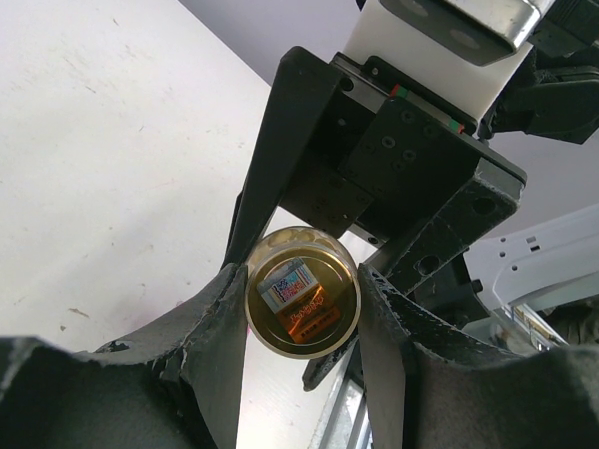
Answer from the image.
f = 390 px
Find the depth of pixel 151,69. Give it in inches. Approximately 20.4 in
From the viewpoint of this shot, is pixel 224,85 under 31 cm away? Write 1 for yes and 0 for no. 0
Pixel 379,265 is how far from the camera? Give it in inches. Approximately 6.5 in
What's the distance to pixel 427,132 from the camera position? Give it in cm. Approximately 14.3 cm
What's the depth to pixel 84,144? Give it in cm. Approximately 39.9 cm
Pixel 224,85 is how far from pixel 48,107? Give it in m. Approximately 0.258 m
